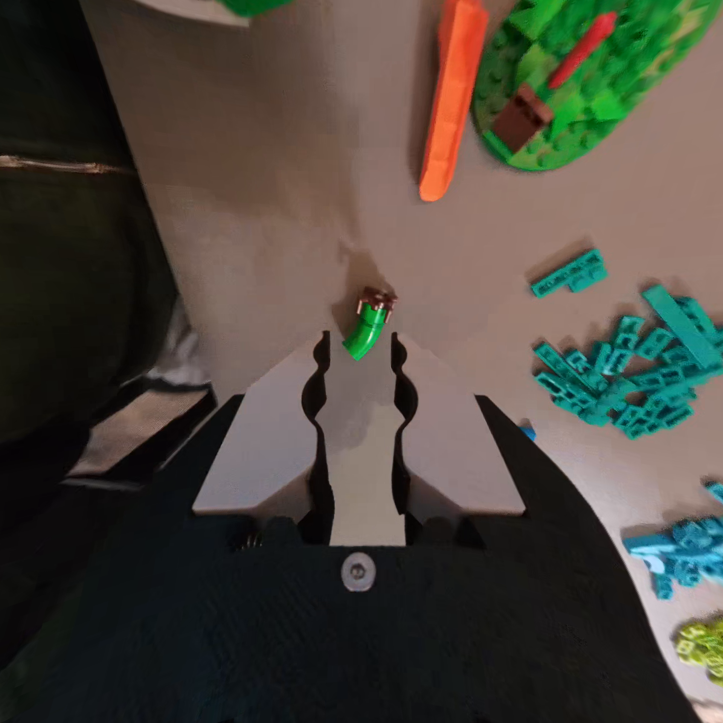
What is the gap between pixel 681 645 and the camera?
237 millimetres

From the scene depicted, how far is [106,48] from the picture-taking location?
16.0 centimetres

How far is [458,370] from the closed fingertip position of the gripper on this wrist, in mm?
76

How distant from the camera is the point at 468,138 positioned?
5.69 inches

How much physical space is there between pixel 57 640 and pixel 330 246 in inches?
13.91

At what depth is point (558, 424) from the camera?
0.631ft

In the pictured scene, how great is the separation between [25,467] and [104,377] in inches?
3.10

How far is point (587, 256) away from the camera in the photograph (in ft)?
0.489

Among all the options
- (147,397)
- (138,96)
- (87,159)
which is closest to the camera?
(138,96)

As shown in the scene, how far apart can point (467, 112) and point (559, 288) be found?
0.319ft

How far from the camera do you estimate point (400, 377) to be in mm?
106

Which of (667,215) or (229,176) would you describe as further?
(229,176)

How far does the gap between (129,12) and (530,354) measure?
276 mm

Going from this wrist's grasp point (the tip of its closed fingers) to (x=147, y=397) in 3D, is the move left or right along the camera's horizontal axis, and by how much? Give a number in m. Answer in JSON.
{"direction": "left", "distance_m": 0.890}

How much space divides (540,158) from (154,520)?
191 mm

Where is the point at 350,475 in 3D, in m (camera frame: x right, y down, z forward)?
(-0.009, 0.094, 0.249)

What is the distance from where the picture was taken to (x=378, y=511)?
0.259 m

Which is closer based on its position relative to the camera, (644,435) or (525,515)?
(525,515)

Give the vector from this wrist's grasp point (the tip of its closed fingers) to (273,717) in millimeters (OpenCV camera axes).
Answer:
(-10, 57, -116)

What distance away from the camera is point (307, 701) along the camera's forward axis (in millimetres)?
38

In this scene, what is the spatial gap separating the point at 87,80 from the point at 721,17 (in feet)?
1.026

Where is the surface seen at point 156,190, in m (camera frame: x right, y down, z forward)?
(-0.126, -0.104, 0.185)

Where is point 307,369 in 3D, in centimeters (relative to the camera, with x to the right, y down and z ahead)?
(-1.9, 0.3, 10.6)

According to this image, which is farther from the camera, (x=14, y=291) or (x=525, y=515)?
(x=14, y=291)

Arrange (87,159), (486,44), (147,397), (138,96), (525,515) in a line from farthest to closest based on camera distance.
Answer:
(147,397)
(87,159)
(138,96)
(486,44)
(525,515)

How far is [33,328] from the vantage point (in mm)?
186

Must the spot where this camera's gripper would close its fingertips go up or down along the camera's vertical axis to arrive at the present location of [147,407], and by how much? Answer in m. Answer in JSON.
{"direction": "down", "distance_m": 0.209}
